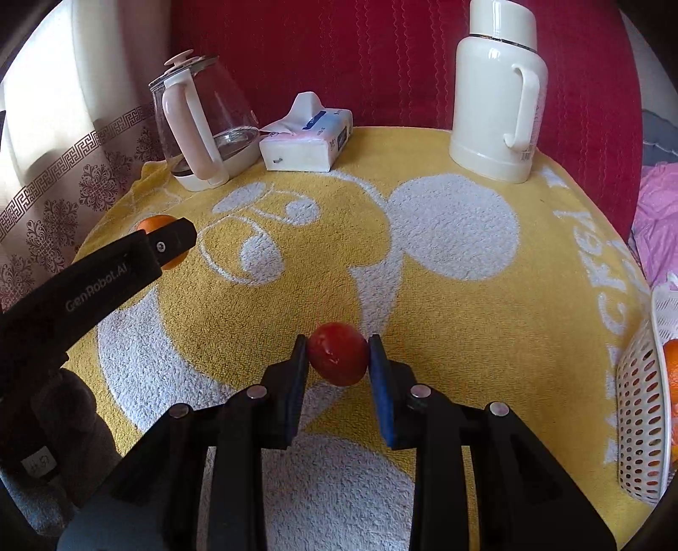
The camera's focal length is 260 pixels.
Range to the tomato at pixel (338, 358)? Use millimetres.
It's 104 mm away.

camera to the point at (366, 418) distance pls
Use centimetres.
Roughly 12.9 cm from the viewpoint.

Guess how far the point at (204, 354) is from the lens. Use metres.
Estimated at 0.164 m.

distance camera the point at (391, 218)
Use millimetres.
Approximately 228 mm.

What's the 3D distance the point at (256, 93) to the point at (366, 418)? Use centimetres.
Estimated: 83.3 cm.

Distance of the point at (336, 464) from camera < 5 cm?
No.

